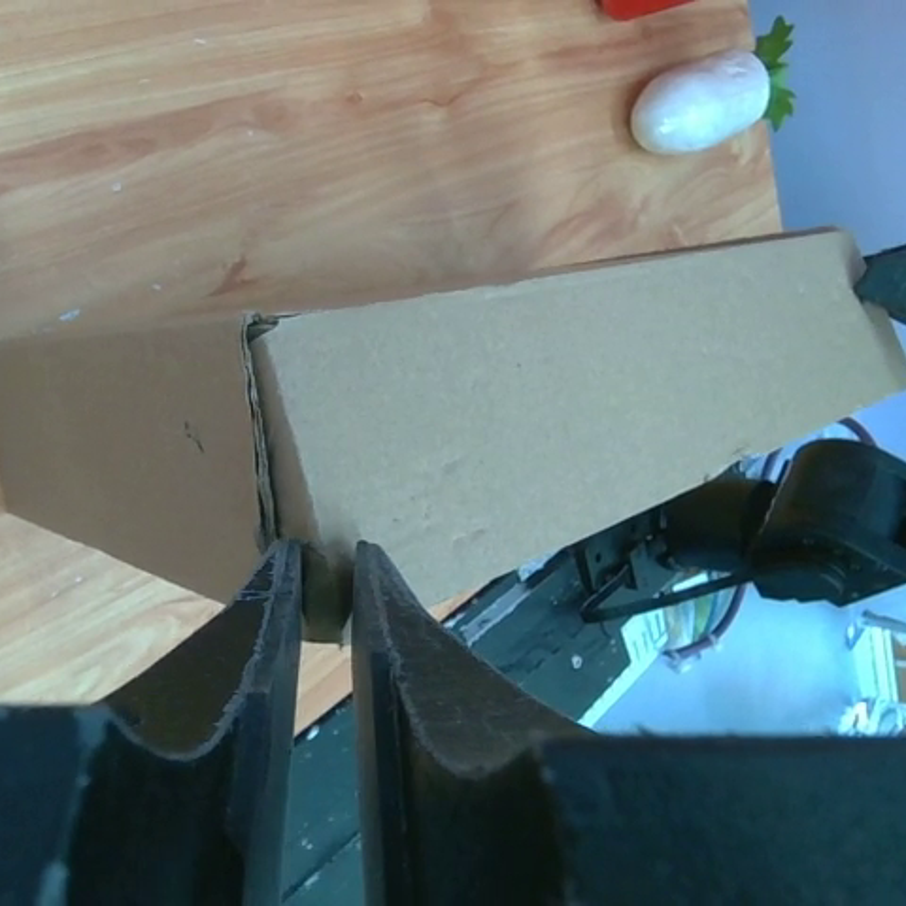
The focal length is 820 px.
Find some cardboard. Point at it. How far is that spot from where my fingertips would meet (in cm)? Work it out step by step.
Where the fingertips would meet: at (323, 556), depth ≈ 14.9 cm
Cardboard: at (459, 423), depth ≈ 16.8 cm
Ahead = object depth - fingertip depth = 16.8 - 14.9 = 1.9 cm
Right of the fingertips ≈ 2.8 cm
Down from the fingertips ≈ -2.5 cm
Straight-line distance = √(ahead² + right² + down²) = √(1.9² + 2.8² + (-2.5)²) = 4.2 cm
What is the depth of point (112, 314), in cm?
31.5
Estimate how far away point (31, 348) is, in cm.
24.3
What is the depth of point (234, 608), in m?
0.107
